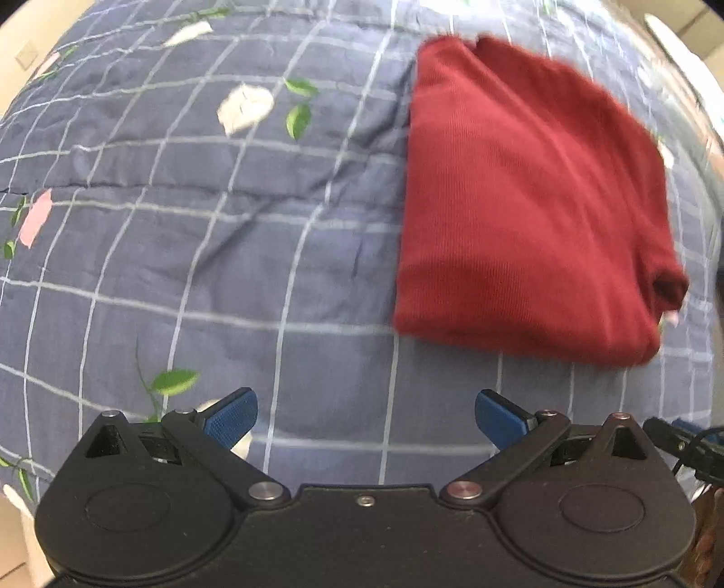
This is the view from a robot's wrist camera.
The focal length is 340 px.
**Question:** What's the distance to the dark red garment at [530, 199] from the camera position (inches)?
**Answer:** 6.7 inches

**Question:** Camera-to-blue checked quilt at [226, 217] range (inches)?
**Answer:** 7.9 inches

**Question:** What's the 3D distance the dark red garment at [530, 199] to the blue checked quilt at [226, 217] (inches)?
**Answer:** 7.3 inches

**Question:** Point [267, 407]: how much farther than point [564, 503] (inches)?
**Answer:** 5.3 inches

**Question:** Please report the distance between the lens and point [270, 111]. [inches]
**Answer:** 8.3 inches

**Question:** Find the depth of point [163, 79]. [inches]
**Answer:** 8.0 inches

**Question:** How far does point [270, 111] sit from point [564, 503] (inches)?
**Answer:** 10.6 inches

